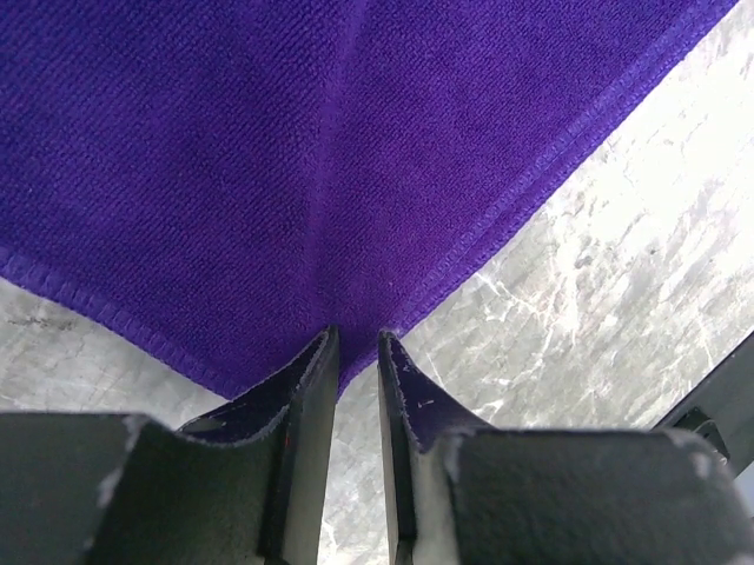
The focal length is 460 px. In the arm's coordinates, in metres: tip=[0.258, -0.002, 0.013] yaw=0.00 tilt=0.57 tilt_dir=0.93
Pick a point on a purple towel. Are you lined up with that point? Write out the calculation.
Purple towel: pixel (237, 175)
Where the gripper would land: (356, 339)
Error right in the picture: about -0.031 m
Error up in the picture: about 0.055 m
Picture right, in the arm's axes = (cos(yaw), sin(yaw)) = (cos(0.00), sin(0.00)) = (1.000, 0.000)
Picture up, in the arm's axes = (-sin(yaw), cos(yaw)) = (0.000, 1.000)
Move = error right * picture right + error up * picture up = -0.031 * (1.000, 0.000) + 0.055 * (0.000, 1.000) = (-0.031, 0.055) m
New position = tip + move = (0.258, -0.002) + (-0.031, 0.055) = (0.227, 0.053) m
Length of the move = sqrt((-0.031)^2 + 0.055^2) = 0.063 m
Lined up (within 0.02 m)? 0.063 >= 0.02, so no
